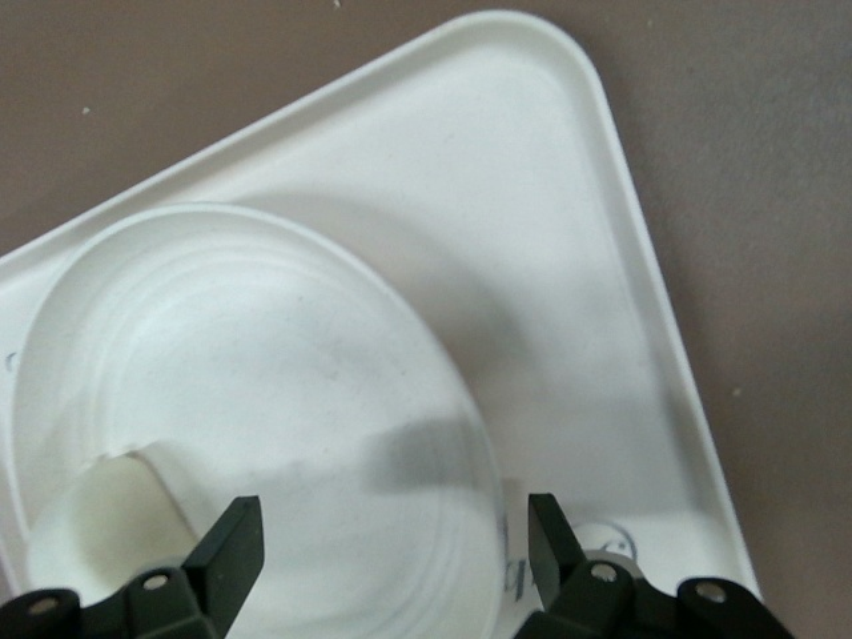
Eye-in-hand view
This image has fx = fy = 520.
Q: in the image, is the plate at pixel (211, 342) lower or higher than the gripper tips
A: Higher.
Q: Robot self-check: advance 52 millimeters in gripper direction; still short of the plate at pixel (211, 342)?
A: Nope.
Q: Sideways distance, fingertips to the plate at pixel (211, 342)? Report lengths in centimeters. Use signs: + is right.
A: -7.0
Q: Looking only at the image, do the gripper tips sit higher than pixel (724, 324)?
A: Nope.
